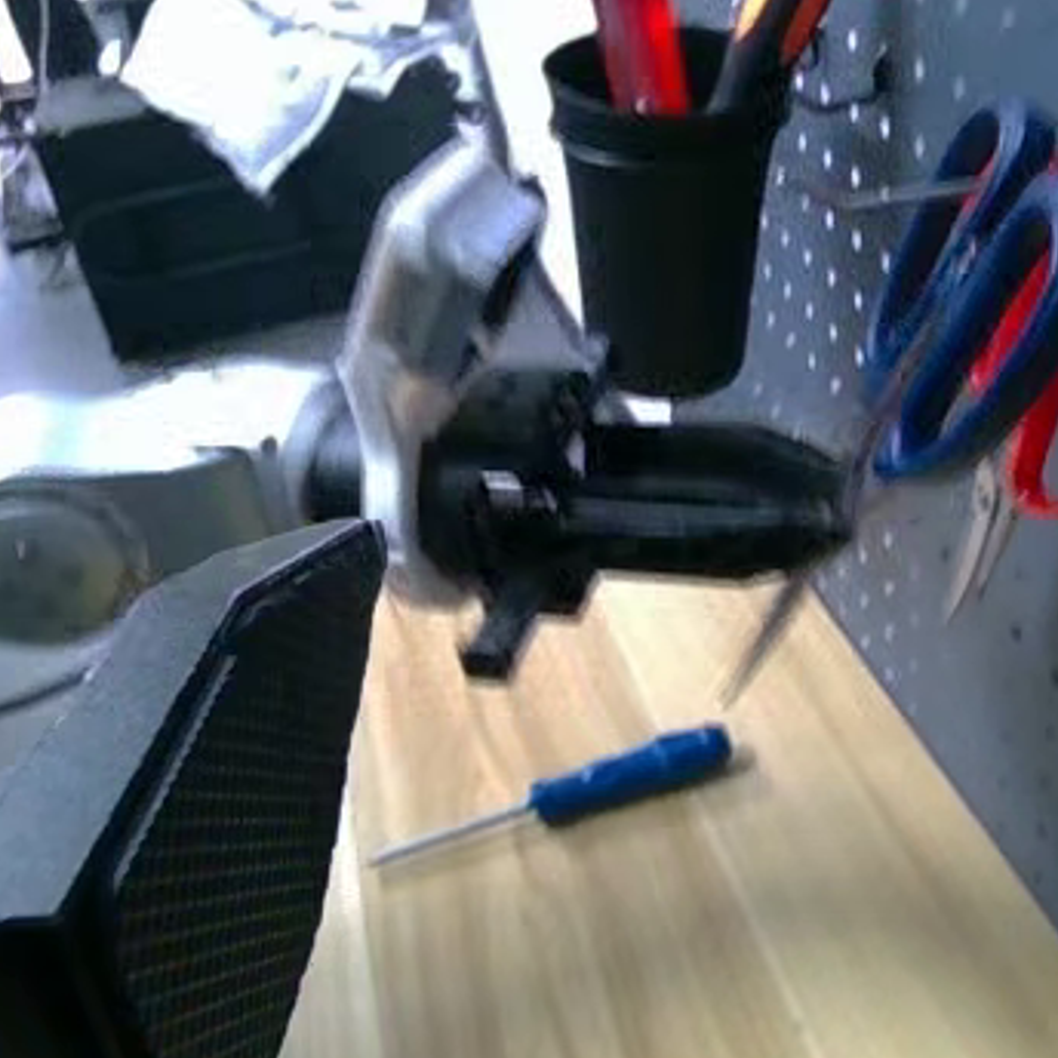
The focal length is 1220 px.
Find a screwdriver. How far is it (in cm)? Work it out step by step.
Position in the image: (693, 755)
Endpoints: (377, 853), (730, 744)
Span in pixels = sqrt((730 - 377)**2 + (853 - 744)**2) = 369 px
Real span ~ 15.2 cm
Distance = focal length * real span / span in pixels = 1220 * 15.2 / 369 = 50.3 cm
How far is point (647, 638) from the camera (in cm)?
60.0
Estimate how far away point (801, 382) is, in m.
0.552
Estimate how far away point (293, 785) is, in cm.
8.1
